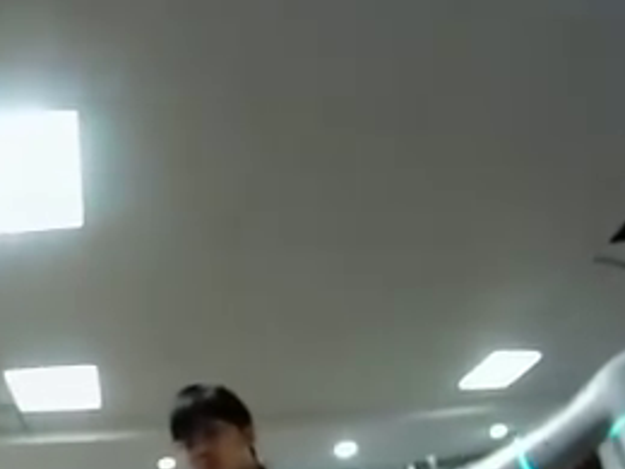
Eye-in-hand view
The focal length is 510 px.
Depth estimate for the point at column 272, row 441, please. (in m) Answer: 4.19 m.
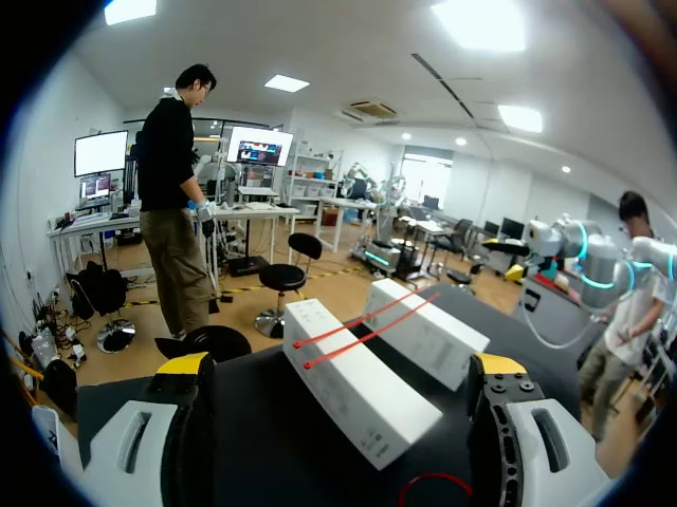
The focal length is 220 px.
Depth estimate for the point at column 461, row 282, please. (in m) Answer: 2.12 m.
